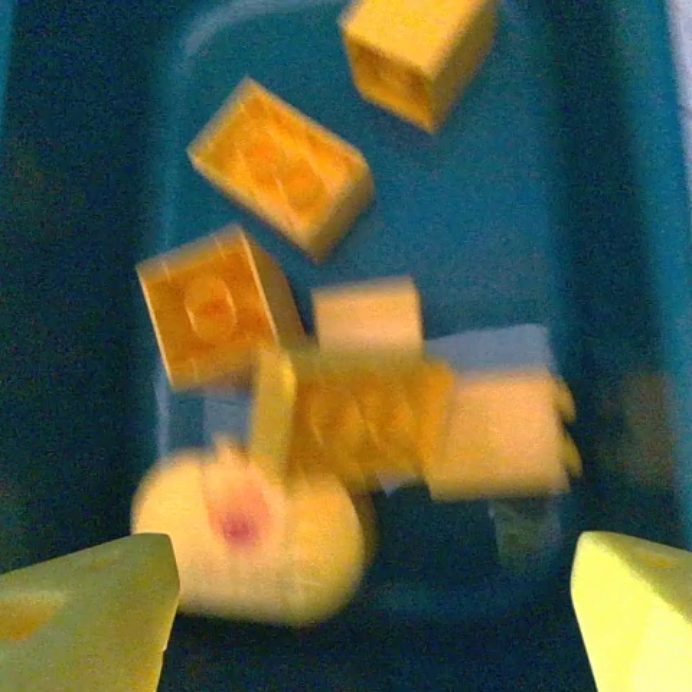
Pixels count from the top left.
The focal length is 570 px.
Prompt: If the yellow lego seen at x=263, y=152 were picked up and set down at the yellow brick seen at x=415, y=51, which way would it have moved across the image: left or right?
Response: right

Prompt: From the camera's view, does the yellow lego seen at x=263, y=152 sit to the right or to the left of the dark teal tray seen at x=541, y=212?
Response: left

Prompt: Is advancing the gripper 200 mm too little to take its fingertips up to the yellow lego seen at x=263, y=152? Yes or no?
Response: no

